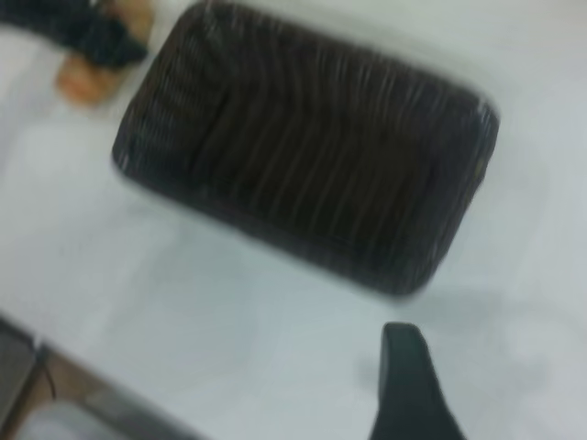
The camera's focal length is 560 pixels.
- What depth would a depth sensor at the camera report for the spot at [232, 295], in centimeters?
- 56.1 cm
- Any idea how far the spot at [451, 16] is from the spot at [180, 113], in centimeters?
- 29.5 cm
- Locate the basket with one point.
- [304, 156]
